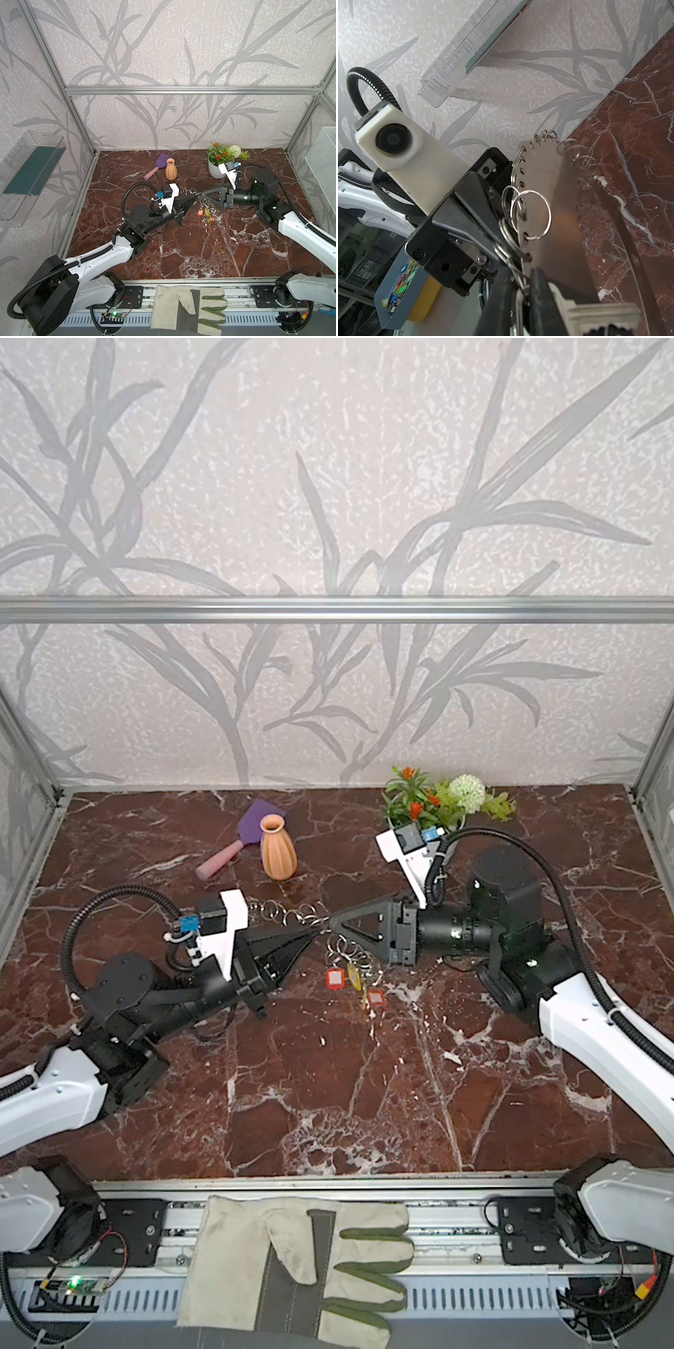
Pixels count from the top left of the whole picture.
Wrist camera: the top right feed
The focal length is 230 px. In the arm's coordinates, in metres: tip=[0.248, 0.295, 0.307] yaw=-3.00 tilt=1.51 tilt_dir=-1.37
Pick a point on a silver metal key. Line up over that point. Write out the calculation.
Silver metal key: pixel (598, 316)
Where the gripper would land: (520, 281)
Error right in the picture ≈ 0.017 m
Error up in the picture ≈ -0.009 m
Picture right, in the arm's axes = (cos(yaw), sin(yaw)) = (cos(-3.00), sin(-3.00)) = (-0.990, -0.141)
Picture up, in the arm's axes = (-sin(yaw), cos(yaw)) = (0.141, -0.990)
Move = error right × picture right + error up × picture up = 0.017 × (-0.990, -0.141) + (-0.009) × (0.141, -0.990) = (-0.018, 0.007) m
Target = tip + move = (0.248, 0.295) + (-0.018, 0.007) = (0.230, 0.302) m
Length of the move = √((-0.018)² + 0.007²) = 0.019 m
Lined up to begin with (within 0.02 m)? 0.019 < 0.02, so yes
